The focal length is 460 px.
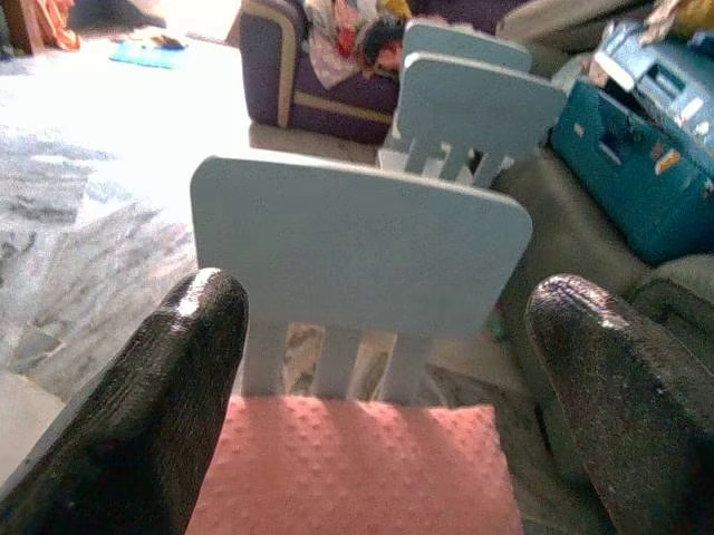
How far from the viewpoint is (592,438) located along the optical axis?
80mm

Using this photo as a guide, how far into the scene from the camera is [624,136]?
0.943m

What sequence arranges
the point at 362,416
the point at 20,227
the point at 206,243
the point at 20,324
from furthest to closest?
the point at 20,227, the point at 20,324, the point at 362,416, the point at 206,243

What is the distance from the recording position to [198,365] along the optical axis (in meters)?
0.074

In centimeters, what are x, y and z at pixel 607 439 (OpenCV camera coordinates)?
(4.2, 3.0, 7.6)

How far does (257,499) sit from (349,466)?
103 mm

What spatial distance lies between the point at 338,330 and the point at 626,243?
0.640 metres

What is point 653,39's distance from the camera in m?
0.972

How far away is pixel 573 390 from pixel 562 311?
0.016m

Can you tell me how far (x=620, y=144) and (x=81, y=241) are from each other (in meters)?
1.354

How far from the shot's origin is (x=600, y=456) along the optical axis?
0.257 ft

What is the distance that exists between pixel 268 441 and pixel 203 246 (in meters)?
0.231

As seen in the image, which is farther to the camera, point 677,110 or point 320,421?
point 677,110

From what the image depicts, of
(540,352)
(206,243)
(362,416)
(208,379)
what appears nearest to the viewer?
(208,379)

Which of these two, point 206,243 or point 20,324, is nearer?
point 206,243

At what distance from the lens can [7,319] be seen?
100.2 centimetres

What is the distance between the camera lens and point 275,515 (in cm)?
45.3

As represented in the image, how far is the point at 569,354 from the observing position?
8.8 centimetres

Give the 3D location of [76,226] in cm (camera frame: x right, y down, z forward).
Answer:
(-80.3, -10.1, 127.2)

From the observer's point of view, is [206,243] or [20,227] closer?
[206,243]

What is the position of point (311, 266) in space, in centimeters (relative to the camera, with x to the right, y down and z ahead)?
(-5.5, 0.4, 50.4)

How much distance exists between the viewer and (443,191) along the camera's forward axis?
0.485 m

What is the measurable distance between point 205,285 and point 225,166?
15.08 inches
